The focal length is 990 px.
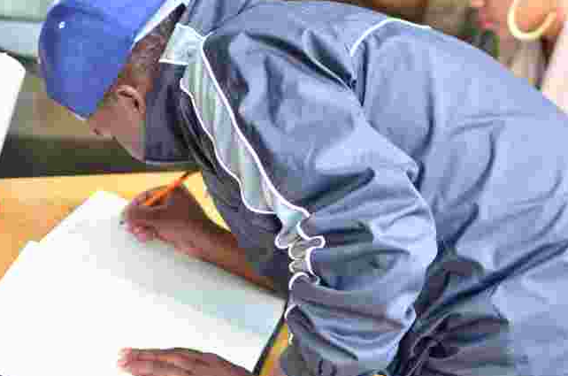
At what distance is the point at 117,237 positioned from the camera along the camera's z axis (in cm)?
139

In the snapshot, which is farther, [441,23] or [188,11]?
[441,23]

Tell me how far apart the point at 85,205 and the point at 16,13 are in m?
0.49

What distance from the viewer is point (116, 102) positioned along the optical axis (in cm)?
109

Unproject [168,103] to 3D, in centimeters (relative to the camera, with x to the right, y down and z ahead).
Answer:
(-12, -9, 104)

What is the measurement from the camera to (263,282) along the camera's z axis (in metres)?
1.42

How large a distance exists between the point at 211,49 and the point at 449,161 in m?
0.26

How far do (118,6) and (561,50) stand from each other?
4.14ft

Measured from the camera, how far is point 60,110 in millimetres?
1939

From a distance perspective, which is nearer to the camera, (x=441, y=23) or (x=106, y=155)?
(x=106, y=155)

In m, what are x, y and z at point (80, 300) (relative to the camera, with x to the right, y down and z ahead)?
(-0.25, 0.14, 1.19)

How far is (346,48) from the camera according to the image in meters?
0.97

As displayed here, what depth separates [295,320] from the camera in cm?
97

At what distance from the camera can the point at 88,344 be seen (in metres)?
1.11

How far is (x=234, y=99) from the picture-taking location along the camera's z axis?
92 centimetres

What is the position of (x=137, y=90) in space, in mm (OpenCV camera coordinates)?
(-160, -106, 1070)

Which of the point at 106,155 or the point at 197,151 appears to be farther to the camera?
the point at 106,155

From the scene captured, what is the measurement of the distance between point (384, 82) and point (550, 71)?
122 centimetres

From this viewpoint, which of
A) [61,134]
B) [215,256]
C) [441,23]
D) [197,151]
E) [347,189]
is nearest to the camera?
[347,189]

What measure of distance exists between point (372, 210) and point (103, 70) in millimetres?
346

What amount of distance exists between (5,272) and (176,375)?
0.29 m

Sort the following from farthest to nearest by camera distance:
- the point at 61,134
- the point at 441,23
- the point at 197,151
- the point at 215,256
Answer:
the point at 441,23 → the point at 61,134 → the point at 215,256 → the point at 197,151

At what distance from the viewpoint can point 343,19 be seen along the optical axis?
3.28ft
